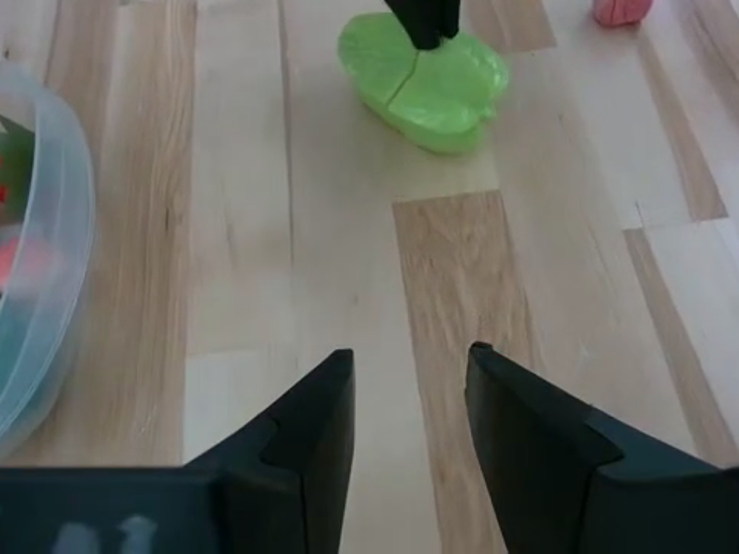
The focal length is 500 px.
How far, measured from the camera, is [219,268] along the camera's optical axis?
205 millimetres

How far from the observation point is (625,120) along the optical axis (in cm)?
22.1

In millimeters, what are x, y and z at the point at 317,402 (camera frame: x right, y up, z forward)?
(-8, -20, 77)

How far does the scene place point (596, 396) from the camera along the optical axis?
177 millimetres

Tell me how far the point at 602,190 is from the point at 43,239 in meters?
0.210

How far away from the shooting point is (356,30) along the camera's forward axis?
0.684ft

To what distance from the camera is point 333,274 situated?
0.659 feet

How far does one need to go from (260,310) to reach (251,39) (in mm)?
147

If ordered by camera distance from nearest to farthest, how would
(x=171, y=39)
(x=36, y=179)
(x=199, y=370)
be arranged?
(x=36, y=179) < (x=199, y=370) < (x=171, y=39)

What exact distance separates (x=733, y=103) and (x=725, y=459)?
0.154 metres

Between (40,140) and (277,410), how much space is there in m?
0.156

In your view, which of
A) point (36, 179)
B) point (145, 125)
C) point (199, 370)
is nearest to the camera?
point (36, 179)

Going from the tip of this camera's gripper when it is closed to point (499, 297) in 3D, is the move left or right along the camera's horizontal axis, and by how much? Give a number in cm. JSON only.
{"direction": "right", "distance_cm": 4.2}

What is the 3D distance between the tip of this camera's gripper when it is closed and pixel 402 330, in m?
0.081

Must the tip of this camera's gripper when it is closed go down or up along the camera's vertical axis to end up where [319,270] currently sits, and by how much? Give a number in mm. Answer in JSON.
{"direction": "up", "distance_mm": 23}

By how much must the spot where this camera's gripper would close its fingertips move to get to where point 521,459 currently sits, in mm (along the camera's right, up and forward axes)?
(15, -8, -33)

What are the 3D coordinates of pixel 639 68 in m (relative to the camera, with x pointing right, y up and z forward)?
(0.125, 0.096, 0.232)

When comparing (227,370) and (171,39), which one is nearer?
(227,370)

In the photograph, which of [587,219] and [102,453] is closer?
[102,453]

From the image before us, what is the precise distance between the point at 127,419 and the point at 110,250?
74mm

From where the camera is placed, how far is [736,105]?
0.221 meters

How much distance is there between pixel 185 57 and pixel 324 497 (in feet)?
0.809

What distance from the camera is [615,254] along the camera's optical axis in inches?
7.78

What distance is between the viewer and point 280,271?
0.664 ft

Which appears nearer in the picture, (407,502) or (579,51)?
(407,502)

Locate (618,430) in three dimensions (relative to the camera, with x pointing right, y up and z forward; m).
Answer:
(0.034, -0.021, 0.068)

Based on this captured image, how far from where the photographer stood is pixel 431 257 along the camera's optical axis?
20.1cm
